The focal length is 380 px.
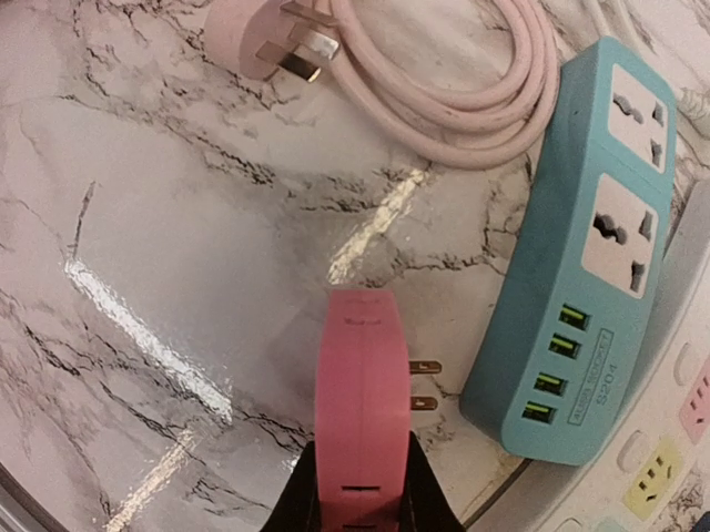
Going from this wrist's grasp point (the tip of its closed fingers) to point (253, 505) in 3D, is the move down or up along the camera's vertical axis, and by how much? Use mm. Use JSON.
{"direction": "down", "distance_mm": 38}

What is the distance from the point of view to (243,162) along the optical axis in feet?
0.400

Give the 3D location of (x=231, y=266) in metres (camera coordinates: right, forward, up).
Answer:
(-0.037, 0.121, -0.001)

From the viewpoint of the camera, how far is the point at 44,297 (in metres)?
0.112

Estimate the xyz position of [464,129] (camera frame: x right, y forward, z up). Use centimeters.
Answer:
(4.0, 12.0, 4.5)

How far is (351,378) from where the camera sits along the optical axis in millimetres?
64

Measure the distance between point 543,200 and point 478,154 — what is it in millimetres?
28

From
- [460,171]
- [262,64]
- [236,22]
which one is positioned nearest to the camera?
[236,22]

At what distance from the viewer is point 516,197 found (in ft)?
0.436

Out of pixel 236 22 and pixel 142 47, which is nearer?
pixel 236 22

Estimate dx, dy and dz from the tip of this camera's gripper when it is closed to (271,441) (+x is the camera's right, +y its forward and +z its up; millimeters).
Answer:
(-27, 27, -10)

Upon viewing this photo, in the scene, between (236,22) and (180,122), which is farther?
(180,122)

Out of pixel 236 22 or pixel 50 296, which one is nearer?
pixel 236 22

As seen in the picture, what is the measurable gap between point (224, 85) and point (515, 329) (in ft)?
0.424

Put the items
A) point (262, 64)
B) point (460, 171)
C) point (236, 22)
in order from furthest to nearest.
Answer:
point (460, 171), point (262, 64), point (236, 22)

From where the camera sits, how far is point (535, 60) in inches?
5.11

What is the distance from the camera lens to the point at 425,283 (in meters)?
0.128

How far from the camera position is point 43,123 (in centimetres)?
11.3

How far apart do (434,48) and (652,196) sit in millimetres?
101

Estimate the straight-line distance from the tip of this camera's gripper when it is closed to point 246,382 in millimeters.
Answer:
45

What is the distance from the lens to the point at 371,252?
126 millimetres

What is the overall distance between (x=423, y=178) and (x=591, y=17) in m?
0.138

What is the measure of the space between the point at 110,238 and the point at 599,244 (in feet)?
0.536

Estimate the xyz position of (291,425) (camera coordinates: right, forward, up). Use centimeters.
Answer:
(-1.9, 12.2, -5.5)

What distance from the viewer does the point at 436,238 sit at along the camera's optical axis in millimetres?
129

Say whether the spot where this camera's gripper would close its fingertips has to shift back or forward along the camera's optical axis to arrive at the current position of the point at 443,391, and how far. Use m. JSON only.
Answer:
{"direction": "forward", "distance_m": 0.034}

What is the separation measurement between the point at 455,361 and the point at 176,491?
0.376ft
